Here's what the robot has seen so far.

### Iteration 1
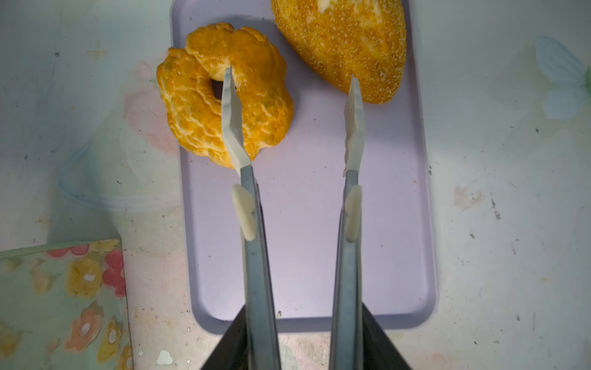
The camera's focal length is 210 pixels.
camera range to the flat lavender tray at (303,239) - 23.6 cm
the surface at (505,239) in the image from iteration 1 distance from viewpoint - 22.0 cm

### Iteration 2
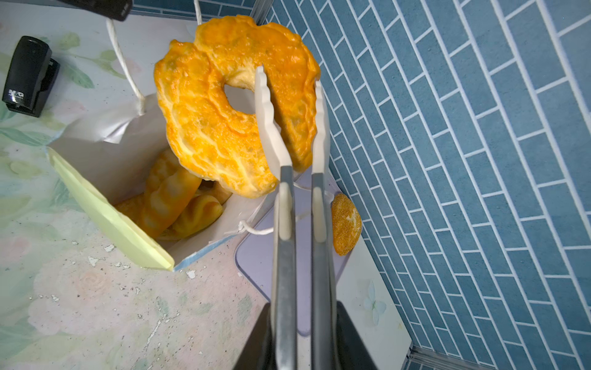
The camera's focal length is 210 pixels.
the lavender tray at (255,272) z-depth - 47.3 cm
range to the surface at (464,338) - 61.0 cm

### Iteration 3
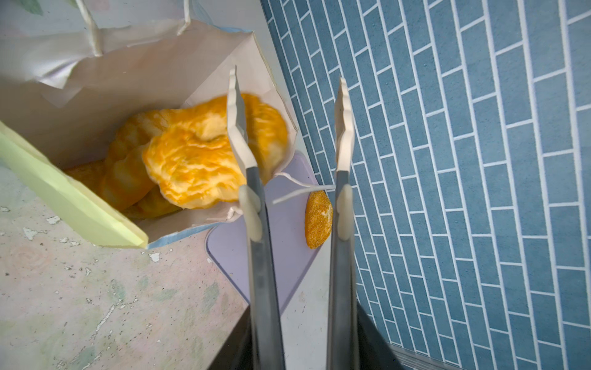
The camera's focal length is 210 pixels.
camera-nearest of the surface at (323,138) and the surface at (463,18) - the surface at (463,18)
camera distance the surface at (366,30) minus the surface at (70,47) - 36.3 cm
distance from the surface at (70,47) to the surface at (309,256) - 60.7 cm
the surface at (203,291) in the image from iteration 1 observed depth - 24.7 cm
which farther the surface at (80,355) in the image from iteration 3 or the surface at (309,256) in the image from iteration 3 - the surface at (309,256) in the image from iteration 3

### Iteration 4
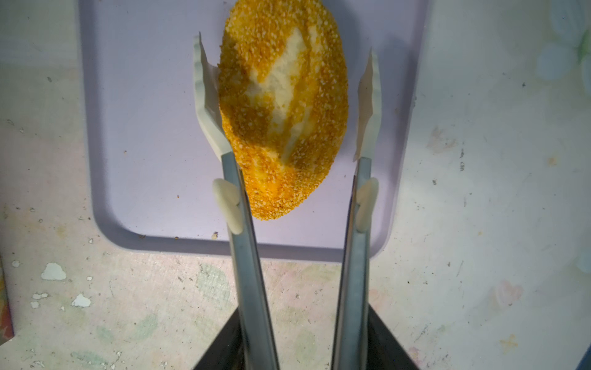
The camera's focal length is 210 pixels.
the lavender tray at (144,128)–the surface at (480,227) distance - 34.7 cm
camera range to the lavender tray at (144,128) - 17.9 cm
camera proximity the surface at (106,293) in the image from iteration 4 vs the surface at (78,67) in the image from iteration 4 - the surface at (78,67) in the image from iteration 4
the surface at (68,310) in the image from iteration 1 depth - 19.7 cm
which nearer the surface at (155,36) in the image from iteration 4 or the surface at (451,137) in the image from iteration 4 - the surface at (155,36) in the image from iteration 4
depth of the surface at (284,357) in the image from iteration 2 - 6.3 cm
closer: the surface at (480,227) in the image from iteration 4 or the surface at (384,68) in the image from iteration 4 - the surface at (384,68) in the image from iteration 4
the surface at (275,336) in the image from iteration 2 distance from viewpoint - 6.7 cm
